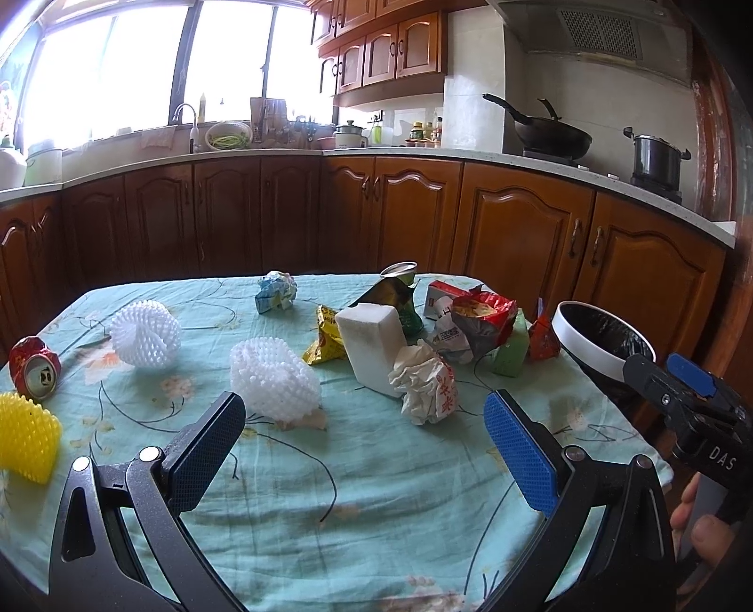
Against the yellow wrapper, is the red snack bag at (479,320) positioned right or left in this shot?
right
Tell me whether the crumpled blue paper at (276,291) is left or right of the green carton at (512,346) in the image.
left
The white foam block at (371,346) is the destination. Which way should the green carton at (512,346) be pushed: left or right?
left
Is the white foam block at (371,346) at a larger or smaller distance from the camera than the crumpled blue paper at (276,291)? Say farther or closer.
closer
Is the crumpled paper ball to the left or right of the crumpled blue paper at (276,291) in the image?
right
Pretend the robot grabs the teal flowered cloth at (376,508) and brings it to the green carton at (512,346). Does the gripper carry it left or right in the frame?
right
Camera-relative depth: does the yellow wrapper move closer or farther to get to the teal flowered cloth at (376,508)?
closer
